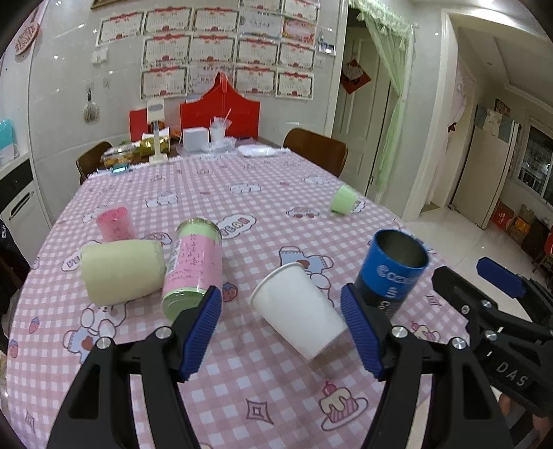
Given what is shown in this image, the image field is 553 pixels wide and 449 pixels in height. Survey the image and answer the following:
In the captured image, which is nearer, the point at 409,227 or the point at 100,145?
the point at 100,145

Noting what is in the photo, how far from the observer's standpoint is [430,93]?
1426 millimetres

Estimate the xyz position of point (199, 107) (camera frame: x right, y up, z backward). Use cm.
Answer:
(-37.4, 57.5, -92.6)

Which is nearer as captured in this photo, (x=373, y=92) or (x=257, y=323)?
(x=257, y=323)

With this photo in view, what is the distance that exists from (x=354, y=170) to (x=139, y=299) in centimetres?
244.6

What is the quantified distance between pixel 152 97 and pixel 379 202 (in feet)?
7.658

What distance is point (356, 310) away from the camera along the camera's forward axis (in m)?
0.092

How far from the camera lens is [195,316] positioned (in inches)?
3.37

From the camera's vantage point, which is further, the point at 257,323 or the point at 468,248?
the point at 468,248

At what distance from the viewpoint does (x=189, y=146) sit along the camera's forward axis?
0.831 m

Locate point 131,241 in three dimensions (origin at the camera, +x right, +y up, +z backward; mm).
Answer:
(-177, -20, -228)

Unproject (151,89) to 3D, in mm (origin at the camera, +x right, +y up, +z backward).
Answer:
(-687, 746, -905)

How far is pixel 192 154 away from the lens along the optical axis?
763 mm

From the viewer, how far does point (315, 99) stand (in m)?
1.361

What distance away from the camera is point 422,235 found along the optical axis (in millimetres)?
1888

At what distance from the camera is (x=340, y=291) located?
288 mm

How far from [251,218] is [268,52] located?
1.219 meters

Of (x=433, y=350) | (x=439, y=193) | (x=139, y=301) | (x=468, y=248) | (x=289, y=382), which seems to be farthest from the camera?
(x=439, y=193)

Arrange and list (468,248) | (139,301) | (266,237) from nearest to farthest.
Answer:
(139,301) → (266,237) → (468,248)

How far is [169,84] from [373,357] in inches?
53.32

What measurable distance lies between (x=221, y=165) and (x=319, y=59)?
1.173 metres

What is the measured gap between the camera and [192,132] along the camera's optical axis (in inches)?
31.60

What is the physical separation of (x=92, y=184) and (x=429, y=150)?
94.02 inches
